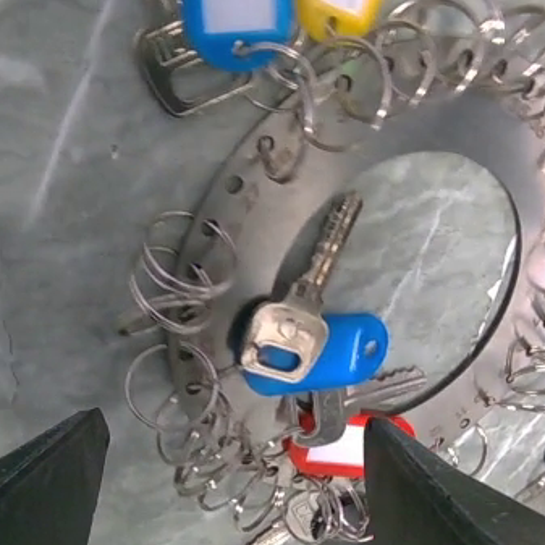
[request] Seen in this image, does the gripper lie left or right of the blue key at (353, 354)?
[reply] Left
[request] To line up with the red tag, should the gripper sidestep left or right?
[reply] Right
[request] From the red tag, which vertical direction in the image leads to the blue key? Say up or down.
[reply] Up
